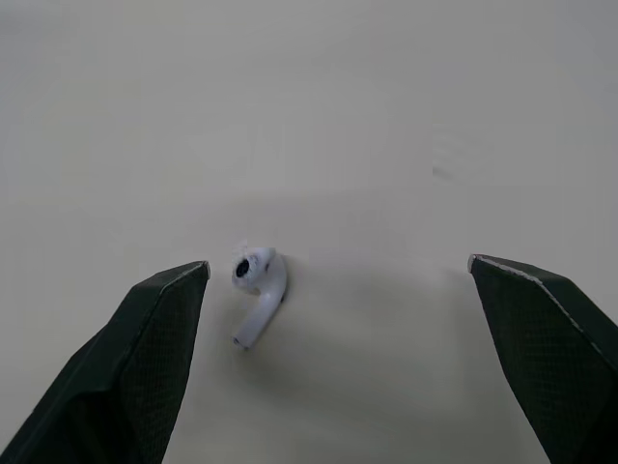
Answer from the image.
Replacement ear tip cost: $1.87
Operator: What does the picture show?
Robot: A white wireless earbud lies on a plain pale surface between two dark gripper fingers.
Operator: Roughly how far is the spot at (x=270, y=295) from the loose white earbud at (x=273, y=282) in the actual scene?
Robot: Roughly 0.4 centimetres.
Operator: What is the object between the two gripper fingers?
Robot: It is a white wireless earbud.
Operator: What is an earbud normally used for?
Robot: Listening to audio
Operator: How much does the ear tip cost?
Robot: The replacement ear tip costs $1.87.
